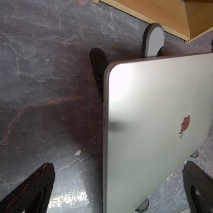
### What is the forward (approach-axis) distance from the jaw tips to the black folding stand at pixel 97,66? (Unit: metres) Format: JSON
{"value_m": 0.163}

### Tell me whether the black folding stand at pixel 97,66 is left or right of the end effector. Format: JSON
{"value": "left"}

